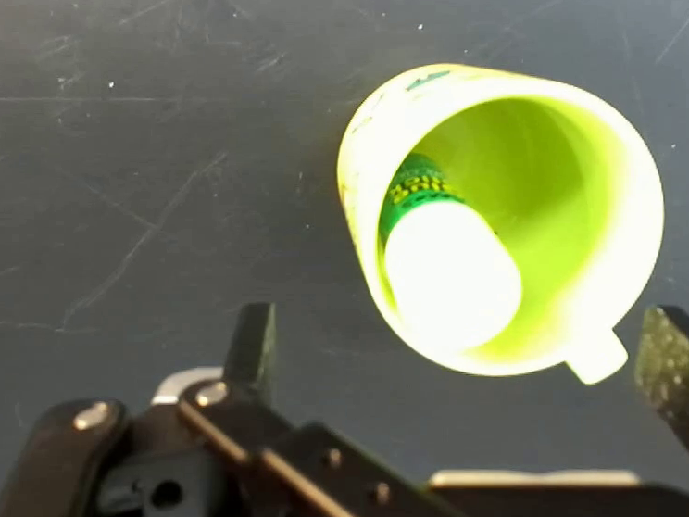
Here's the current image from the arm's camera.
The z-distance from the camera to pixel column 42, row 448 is ninety-nine millimetres.
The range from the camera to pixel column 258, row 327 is one hundred forty-one millimetres.
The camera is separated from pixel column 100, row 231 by two hundred seventy-seven millimetres.
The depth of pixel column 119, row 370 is two hundred ninety-nine millimetres.
